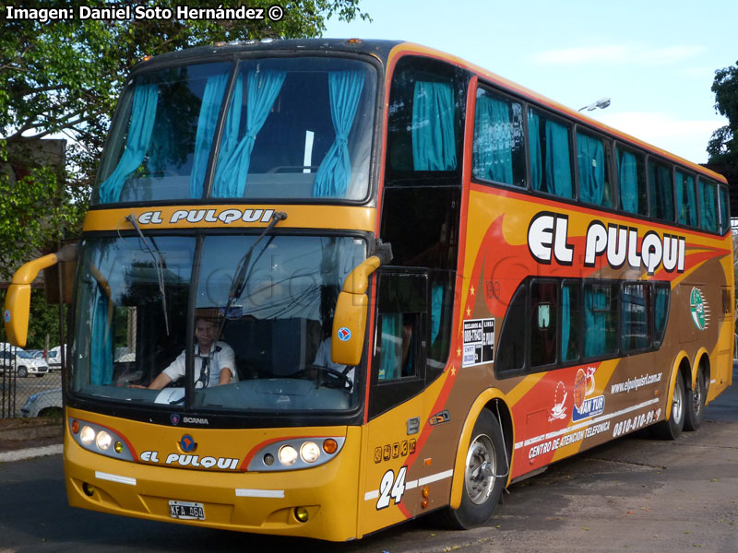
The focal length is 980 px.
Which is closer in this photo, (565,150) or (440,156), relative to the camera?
(440,156)

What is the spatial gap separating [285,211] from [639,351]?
23.2 feet

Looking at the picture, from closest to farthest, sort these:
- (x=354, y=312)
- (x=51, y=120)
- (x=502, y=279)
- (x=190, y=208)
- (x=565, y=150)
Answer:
1. (x=354, y=312)
2. (x=190, y=208)
3. (x=502, y=279)
4. (x=565, y=150)
5. (x=51, y=120)

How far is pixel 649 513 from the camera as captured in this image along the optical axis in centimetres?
881

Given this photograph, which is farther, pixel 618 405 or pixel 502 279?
pixel 618 405

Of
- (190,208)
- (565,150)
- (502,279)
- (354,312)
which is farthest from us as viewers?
(565,150)

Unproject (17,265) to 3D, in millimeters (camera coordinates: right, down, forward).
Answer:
(-6791, -205, 18828)

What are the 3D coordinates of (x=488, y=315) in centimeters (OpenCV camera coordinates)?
(103, 34, 839)

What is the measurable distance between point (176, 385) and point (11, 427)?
8742 millimetres

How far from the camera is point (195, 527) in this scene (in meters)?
8.43

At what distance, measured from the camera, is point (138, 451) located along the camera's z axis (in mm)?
6789

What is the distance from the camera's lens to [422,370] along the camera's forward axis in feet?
23.9

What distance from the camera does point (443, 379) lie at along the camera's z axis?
7.58 meters

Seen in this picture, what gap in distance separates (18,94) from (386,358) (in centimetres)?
988

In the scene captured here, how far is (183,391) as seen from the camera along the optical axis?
6.71 metres

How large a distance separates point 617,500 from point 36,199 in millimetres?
9206

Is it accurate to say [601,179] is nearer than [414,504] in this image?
No

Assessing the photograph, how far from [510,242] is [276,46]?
2.85 meters

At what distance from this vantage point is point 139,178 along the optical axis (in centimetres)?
735

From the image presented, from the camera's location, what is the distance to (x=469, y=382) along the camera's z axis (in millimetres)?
8016

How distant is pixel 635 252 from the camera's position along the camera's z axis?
12.0m

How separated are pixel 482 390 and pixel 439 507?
117 centimetres

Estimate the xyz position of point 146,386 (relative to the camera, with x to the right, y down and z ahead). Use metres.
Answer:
(-1.57, 0.78, 6.87)
